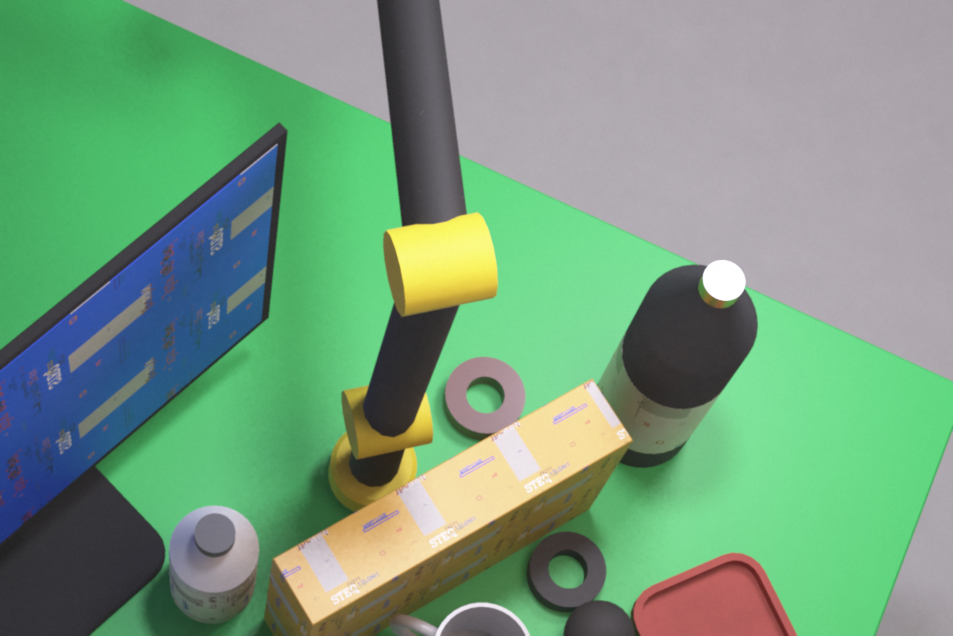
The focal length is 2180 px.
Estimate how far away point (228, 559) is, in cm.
161.5
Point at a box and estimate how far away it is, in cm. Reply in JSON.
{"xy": [449, 521], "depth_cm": 158.1}
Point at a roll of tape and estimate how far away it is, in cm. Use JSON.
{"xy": [492, 377], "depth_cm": 180.6}
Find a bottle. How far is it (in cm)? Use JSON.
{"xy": [213, 564], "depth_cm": 161.3}
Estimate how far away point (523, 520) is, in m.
1.661
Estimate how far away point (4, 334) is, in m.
1.787
